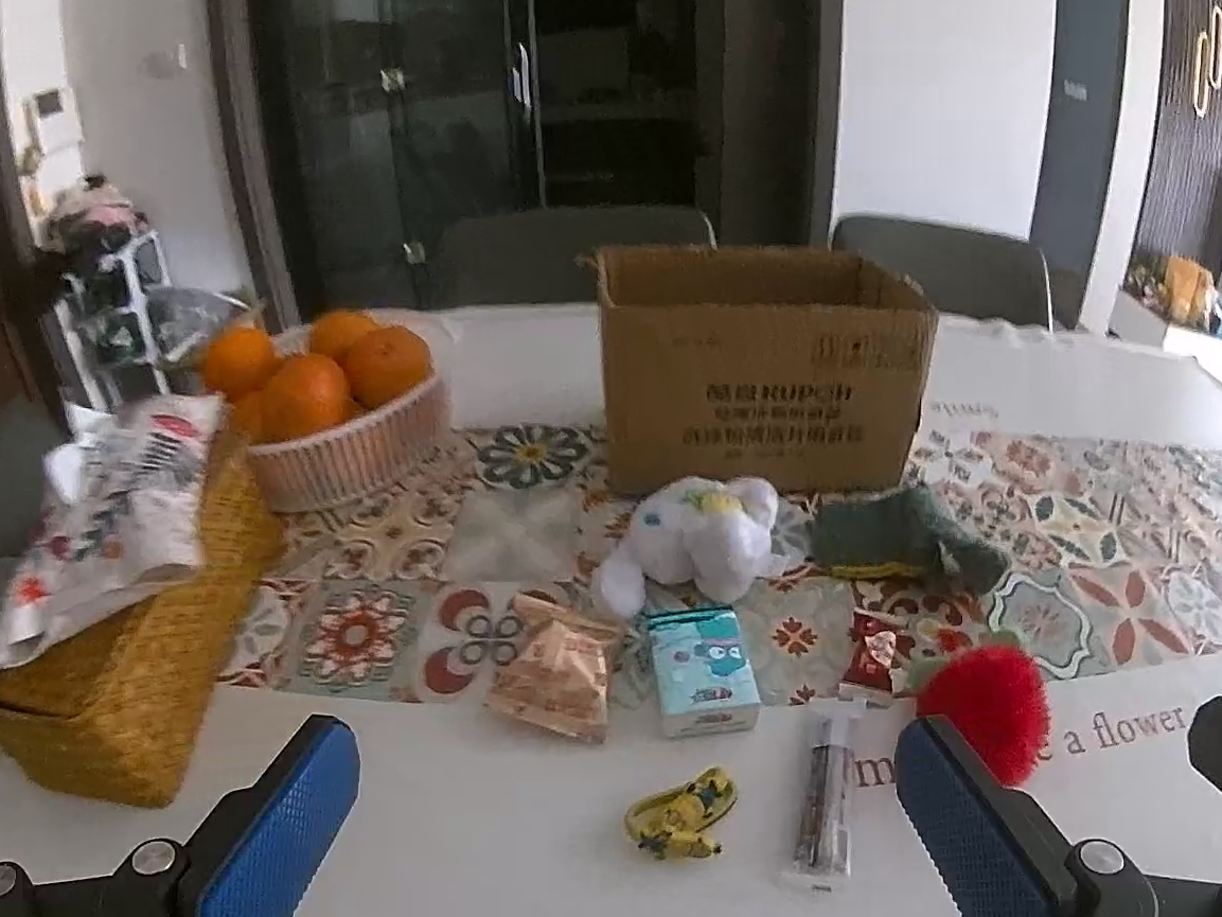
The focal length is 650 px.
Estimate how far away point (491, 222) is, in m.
0.765
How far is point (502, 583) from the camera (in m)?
0.427
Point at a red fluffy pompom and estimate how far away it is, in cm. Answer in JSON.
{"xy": [995, 705], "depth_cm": 28.4}
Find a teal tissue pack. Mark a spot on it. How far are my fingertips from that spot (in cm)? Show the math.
Where the fingertips would meet: pixel (625, 705), depth: about 13.1 cm
Teal tissue pack: pixel (701, 672), depth: about 33.6 cm
Ahead = object depth - fingertip depth = 33.6 - 13.1 = 20.5 cm
Right of the fingertips: about 3.9 cm
Down from the fingertips: about 3.7 cm
Total distance = sqrt(ahead^2 + right^2 + down^2) = sqrt(20.5^2 + 3.9^2 + 3.7^2) = 21.2 cm
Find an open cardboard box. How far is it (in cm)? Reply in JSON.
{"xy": [760, 381], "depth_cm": 41.9}
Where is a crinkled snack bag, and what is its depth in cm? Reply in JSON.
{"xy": [554, 679], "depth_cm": 33.8}
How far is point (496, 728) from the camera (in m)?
0.343
